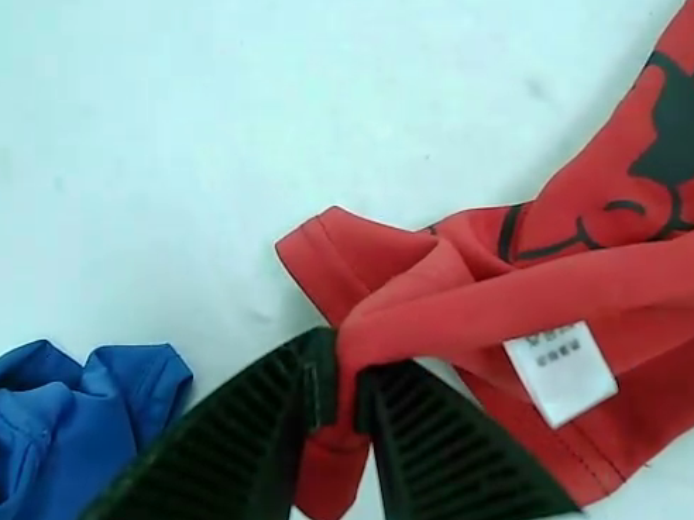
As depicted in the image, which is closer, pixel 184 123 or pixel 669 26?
pixel 669 26

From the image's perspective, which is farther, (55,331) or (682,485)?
(55,331)

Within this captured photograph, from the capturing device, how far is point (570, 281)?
137mm

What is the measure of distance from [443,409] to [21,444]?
166 mm

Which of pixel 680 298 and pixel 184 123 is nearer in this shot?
pixel 680 298

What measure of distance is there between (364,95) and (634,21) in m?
0.094

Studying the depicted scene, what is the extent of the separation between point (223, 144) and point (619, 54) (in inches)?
5.99

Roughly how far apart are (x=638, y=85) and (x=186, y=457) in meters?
0.167

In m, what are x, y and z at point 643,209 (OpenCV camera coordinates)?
(0.081, -0.014, 0.172)

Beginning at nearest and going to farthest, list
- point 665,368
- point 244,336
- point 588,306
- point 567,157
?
point 588,306, point 665,368, point 567,157, point 244,336

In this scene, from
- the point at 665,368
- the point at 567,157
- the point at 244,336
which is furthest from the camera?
the point at 244,336

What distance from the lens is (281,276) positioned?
0.801ft

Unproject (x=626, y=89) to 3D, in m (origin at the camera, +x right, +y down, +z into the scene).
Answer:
(0.089, -0.054, 0.200)

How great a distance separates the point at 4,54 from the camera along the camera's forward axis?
326 millimetres

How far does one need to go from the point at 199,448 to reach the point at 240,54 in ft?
0.667

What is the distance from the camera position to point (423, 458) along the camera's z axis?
0.313ft

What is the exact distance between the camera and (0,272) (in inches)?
12.07

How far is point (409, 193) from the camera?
0.226 m

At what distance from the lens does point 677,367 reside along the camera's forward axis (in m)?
0.163

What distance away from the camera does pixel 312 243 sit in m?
0.201

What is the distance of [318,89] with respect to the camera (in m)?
0.247

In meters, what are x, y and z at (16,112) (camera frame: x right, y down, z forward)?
(-0.160, -0.072, 0.317)
